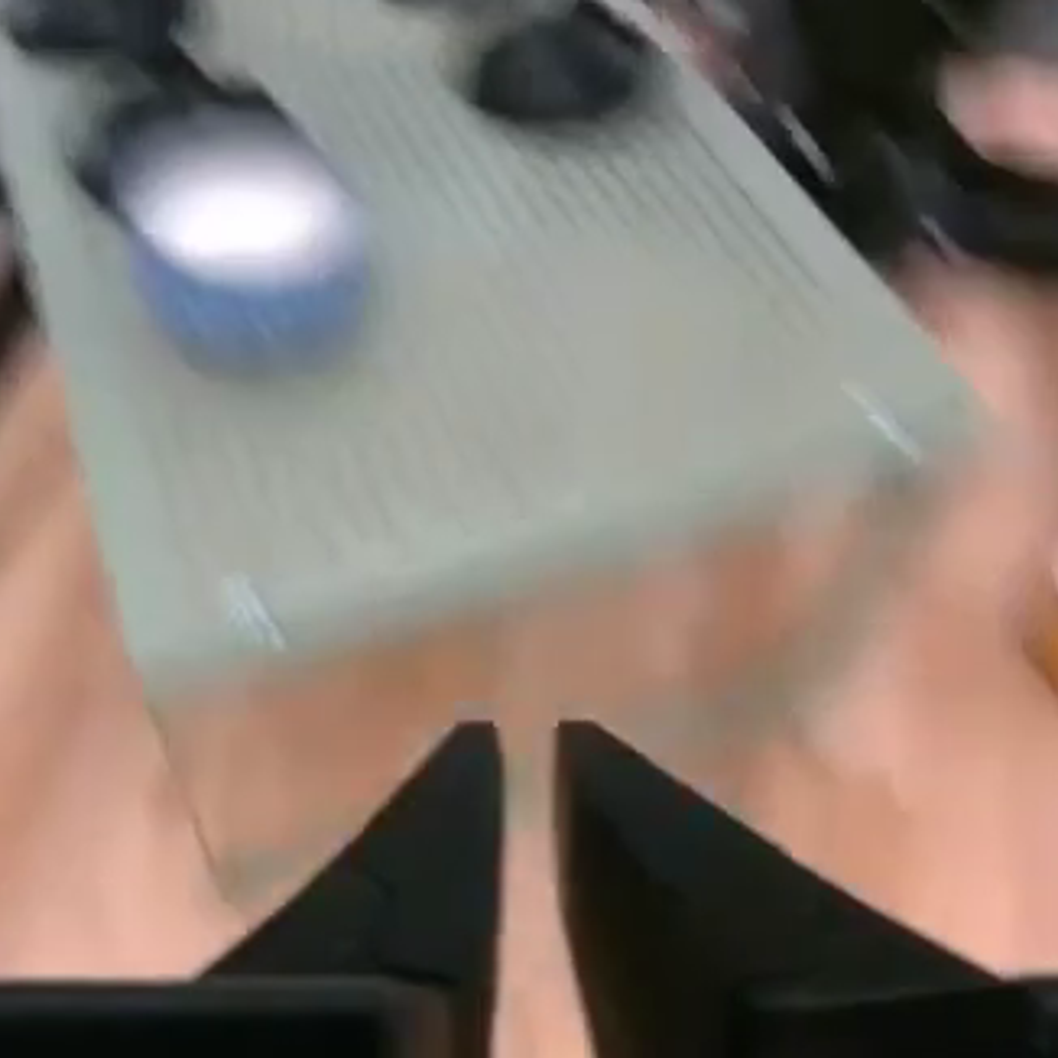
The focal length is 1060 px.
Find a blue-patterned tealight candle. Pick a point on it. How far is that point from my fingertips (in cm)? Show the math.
Where the fingertips would meet: pixel (532, 777), depth: about 11.0 cm
Blue-patterned tealight candle: pixel (238, 206), depth: about 27.0 cm
Forward = object depth - fingertip depth = 27.0 - 11.0 = 16.0 cm
Right of the fingertips: about -6.1 cm
Down from the fingertips: about -11.9 cm
Distance = sqrt(forward^2 + right^2 + down^2) = sqrt(16.0^2 + (-6.1)^2 + (-11.9)^2) = 20.9 cm
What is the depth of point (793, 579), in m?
0.468
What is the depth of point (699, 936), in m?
0.063
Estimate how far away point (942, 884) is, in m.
0.380
